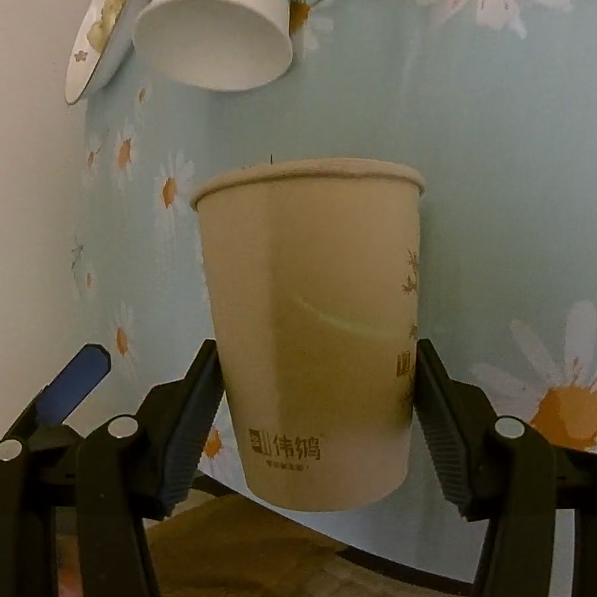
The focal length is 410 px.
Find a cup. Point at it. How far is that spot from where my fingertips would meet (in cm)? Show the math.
Where the fingertips would meet: at (316, 364), depth: about 12.9 cm
Cup: at (309, 245), depth: about 8.8 cm
Forward = object depth - fingertip depth = 8.8 - 12.9 = -4.1 cm
Right of the fingertips: about -0.2 cm
Down from the fingertips: about -3.8 cm
Distance = sqrt(forward^2 + right^2 + down^2) = sqrt((-4.1)^2 + (-0.2)^2 + (-3.8)^2) = 5.6 cm
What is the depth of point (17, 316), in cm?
55.3
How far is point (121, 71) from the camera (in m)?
0.36
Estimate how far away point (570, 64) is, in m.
0.10
